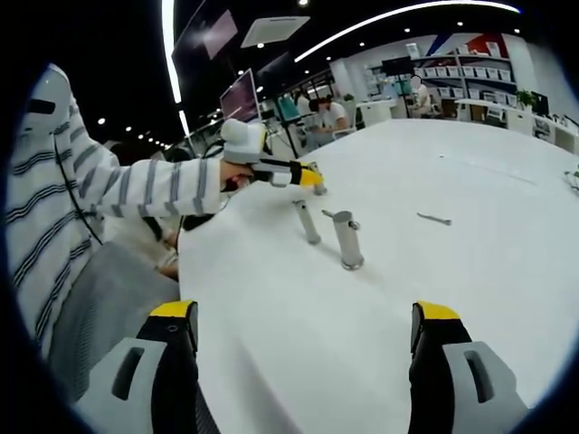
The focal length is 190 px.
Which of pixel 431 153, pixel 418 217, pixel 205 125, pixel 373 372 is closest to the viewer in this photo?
pixel 373 372

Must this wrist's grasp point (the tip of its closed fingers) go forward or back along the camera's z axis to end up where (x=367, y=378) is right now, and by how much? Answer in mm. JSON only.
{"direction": "back", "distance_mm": 24}

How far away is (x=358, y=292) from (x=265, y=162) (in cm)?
28.2

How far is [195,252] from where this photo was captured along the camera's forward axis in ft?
1.180

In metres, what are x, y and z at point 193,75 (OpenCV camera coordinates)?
(-2.163, -2.987, 2.628)

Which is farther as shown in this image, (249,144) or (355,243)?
(249,144)

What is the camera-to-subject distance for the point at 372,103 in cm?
272.7

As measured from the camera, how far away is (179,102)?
327.0 centimetres

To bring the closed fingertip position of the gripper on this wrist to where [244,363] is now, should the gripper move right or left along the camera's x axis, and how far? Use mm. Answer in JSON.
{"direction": "left", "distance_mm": 56}

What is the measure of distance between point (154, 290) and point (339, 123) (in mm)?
2327

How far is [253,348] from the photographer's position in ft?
0.507

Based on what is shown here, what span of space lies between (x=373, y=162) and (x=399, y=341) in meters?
0.413

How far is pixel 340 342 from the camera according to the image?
0.137 meters

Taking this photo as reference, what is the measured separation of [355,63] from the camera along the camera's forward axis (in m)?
4.046

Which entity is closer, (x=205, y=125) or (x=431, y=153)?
(x=431, y=153)

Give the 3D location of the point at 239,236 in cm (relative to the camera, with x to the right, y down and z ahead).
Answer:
(-11.2, 2.9, 35.2)

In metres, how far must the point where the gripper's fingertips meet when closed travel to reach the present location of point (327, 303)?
0.060

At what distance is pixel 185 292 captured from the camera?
0.845ft

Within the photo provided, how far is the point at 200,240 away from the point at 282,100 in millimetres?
1791

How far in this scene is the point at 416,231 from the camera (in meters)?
0.207

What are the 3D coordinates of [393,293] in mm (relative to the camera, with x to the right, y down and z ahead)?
(90, 69, 157)

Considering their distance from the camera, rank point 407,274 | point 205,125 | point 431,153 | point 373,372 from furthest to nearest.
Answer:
point 205,125 → point 431,153 → point 407,274 → point 373,372

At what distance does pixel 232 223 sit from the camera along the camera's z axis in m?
0.409

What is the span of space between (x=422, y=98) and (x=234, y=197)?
431.3 cm

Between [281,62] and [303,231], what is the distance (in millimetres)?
1985

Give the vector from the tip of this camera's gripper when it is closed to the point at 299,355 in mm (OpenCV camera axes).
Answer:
(-3, 56, 12)
